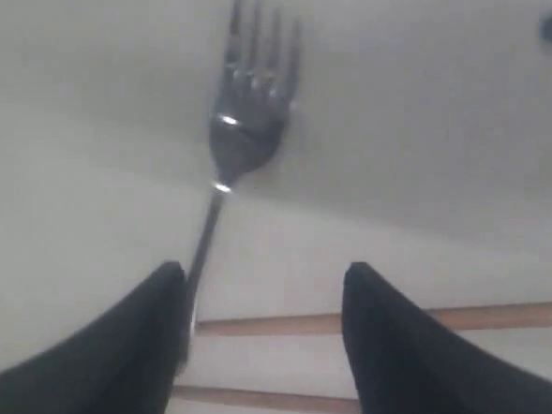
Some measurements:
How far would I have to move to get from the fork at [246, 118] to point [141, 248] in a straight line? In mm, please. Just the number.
94
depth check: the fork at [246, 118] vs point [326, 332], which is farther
point [326, 332]
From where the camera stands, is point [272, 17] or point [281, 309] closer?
point [272, 17]
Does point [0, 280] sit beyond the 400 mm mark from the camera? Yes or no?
No
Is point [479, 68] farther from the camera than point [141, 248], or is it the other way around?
point [141, 248]
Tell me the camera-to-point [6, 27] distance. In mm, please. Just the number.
178
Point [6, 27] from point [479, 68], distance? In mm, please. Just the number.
174
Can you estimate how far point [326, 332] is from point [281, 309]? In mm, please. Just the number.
23
